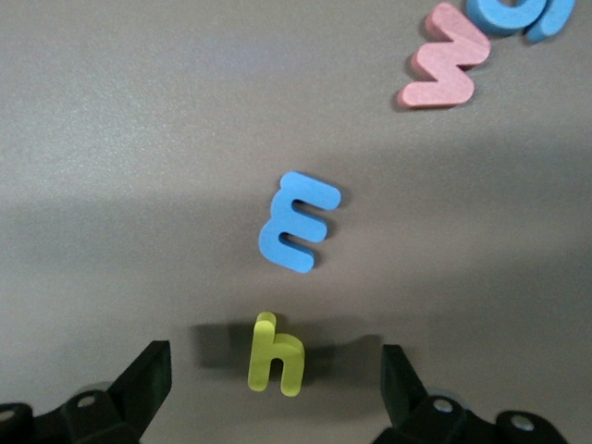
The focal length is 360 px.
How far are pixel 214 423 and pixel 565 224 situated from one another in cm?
17.4

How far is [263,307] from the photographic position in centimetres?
15.3

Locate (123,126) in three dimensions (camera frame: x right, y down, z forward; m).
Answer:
(-0.070, -0.040, 0.141)

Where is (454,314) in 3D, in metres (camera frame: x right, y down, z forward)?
(0.066, 0.037, 0.150)

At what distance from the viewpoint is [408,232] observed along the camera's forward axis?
0.474 feet

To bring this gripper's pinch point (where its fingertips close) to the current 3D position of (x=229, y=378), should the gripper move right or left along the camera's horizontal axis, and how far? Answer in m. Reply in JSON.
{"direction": "left", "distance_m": 0.021}

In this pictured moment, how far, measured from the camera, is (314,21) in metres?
0.131

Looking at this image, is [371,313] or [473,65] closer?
[473,65]

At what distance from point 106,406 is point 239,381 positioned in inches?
2.64

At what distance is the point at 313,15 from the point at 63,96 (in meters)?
0.102

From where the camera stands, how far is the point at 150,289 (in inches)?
6.07

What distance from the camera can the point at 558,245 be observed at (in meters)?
0.143

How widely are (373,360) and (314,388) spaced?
29 mm

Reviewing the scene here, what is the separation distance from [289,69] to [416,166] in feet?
0.201

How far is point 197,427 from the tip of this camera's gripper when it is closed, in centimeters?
4.9

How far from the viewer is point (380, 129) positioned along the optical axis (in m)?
0.137

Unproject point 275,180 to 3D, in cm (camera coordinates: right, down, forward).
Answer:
(-0.9, -1.8, 14.3)

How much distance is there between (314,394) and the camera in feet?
0.527

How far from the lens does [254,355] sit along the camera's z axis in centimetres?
15.0

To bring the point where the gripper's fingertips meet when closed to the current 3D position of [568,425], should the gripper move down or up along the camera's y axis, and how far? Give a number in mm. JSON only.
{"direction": "down", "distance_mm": 26}

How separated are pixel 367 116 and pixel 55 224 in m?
0.136

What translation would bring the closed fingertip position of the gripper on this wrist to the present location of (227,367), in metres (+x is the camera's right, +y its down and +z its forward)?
(-0.022, 0.001, -0.004)

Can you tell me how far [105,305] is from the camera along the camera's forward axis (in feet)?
0.513

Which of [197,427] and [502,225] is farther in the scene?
[197,427]
